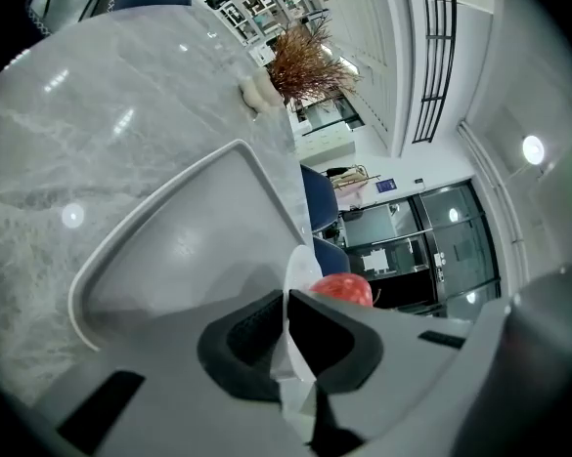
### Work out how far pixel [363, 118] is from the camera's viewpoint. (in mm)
Looks like 3809 millimetres.

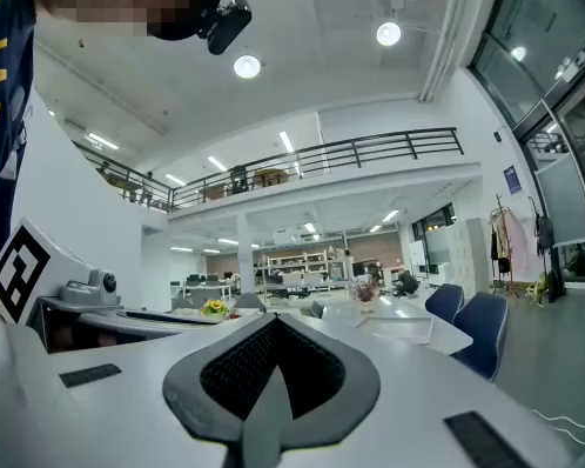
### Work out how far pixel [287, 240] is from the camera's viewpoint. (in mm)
Looks like 3528 millimetres.

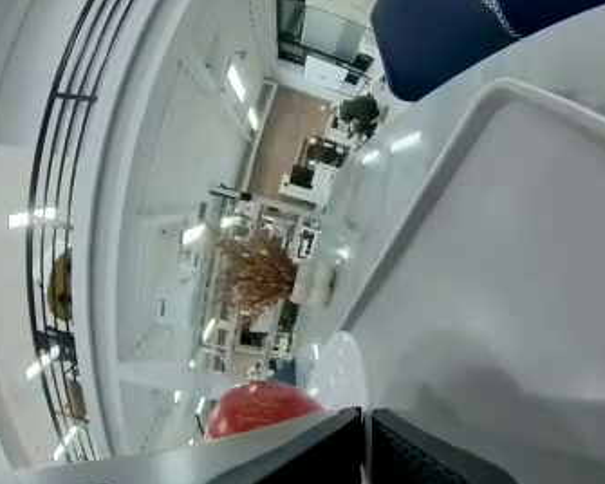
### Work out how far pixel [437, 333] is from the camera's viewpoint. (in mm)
Looks like 173 millimetres.

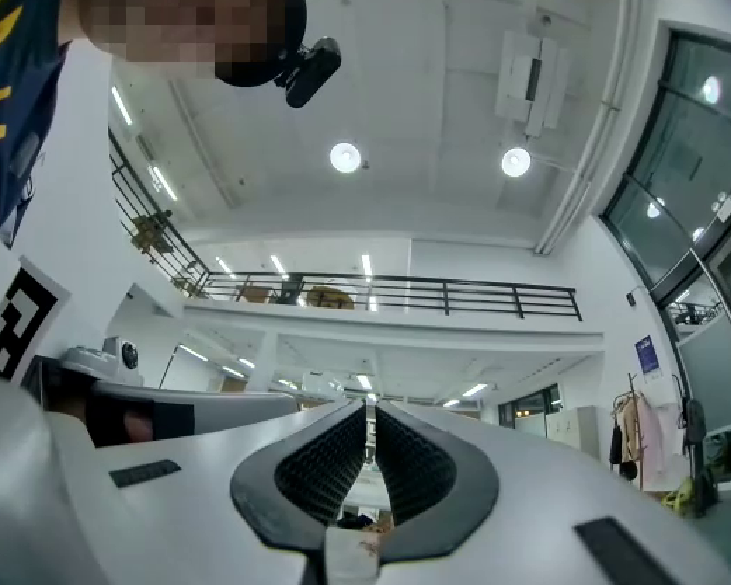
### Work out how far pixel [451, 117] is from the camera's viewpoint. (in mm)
Looks like 3120 millimetres.

